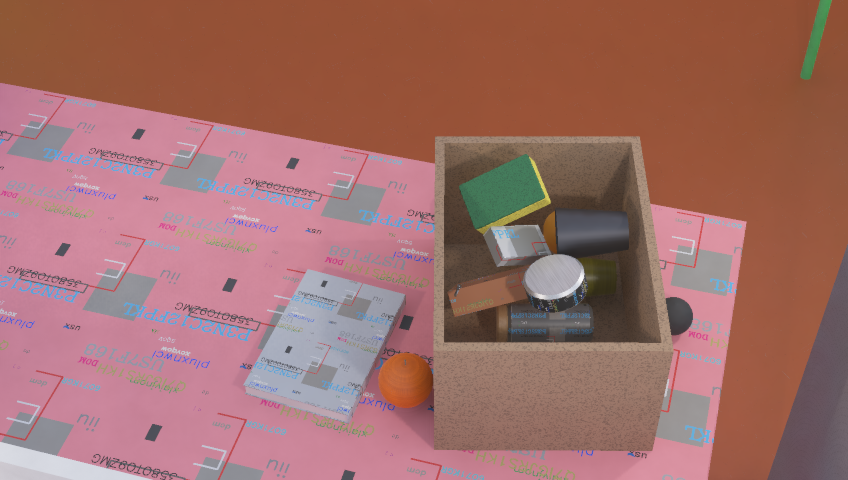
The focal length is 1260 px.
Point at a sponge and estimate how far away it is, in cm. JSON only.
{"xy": [504, 194], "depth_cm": 176.9}
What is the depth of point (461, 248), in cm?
199.1
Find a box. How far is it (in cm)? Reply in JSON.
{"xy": [516, 244], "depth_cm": 178.4}
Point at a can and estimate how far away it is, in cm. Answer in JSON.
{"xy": [555, 283], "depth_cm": 170.8}
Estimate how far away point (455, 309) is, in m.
1.803
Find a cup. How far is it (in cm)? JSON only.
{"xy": [590, 232], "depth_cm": 174.7}
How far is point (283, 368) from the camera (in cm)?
180.8
